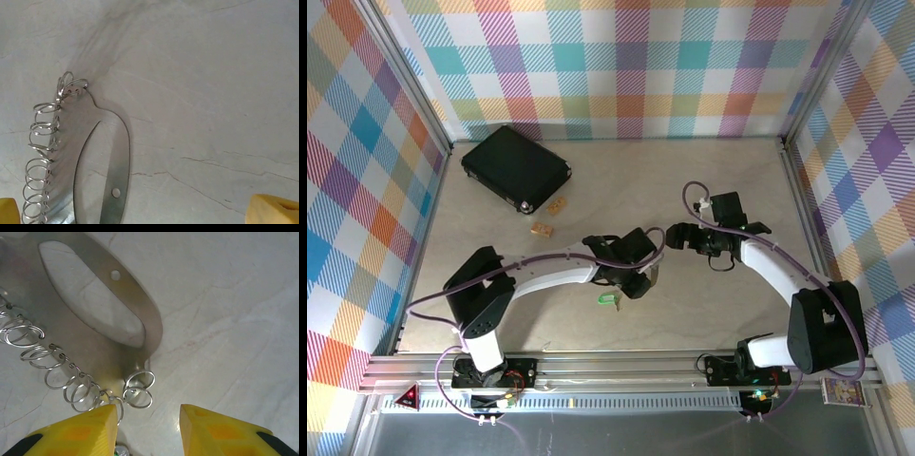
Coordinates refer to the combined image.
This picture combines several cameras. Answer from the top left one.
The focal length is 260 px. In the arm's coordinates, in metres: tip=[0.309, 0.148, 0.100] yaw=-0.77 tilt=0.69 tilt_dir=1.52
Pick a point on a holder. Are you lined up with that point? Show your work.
Holder: pixel (117, 172)
Where the gripper would land if it went straight down: (195, 170)
Offset right in the picture ≈ -0.061 m
Offset up in the picture ≈ -0.006 m
Picture right, in the arm's axes = (cos(yaw), sin(yaw)) = (cos(-0.77), sin(-0.77)) = (0.718, -0.696)
Picture up, in the arm's axes = (-sin(yaw), cos(yaw)) = (0.696, 0.718)
Move = offset right × picture right + offset up × picture up = -0.061 × (0.718, -0.696) + (-0.006) × (0.696, 0.718) = (-0.048, 0.038) m
Goal = tip + move = (0.309, 0.148) + (-0.048, 0.038) = (0.261, 0.186) m
Length of the move = √((-0.048)² + 0.038²) = 0.061 m
Lined up (within 0.02 m)? 0.061 ≥ 0.02, so no
